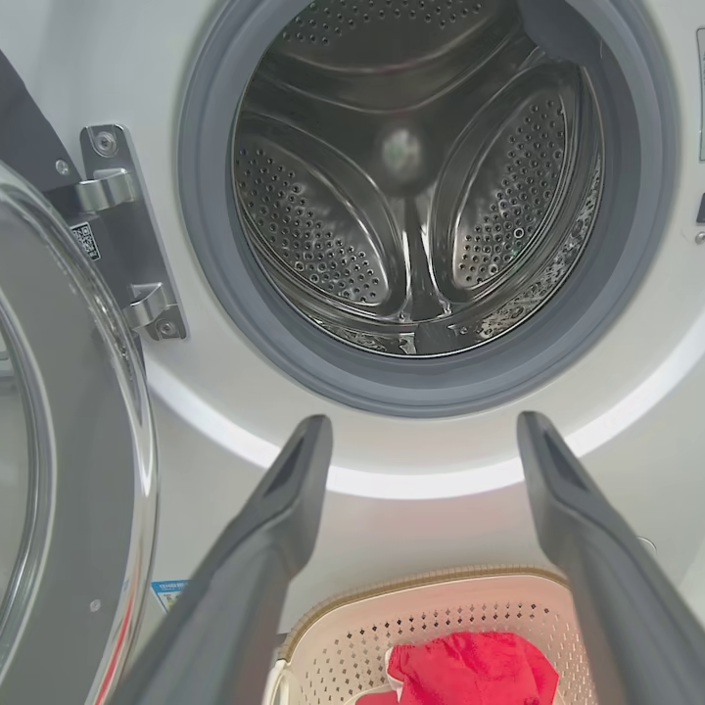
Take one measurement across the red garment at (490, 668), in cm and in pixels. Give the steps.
True size ~ 14.1 cm
Opposite edges: (388, 668), (552, 668)
Size in pixels = 552 - 388 = 164 px
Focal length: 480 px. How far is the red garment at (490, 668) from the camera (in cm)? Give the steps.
Depth = focal length * true size / size in pixels = 480 * 14.1 / 164 = 41.3 cm
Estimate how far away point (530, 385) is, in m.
0.385
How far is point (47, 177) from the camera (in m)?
0.223
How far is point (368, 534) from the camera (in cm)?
43.2
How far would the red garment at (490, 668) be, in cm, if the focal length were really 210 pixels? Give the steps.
Depth = focal length * true size / size in pixels = 210 * 14.1 / 164 = 18.1 cm
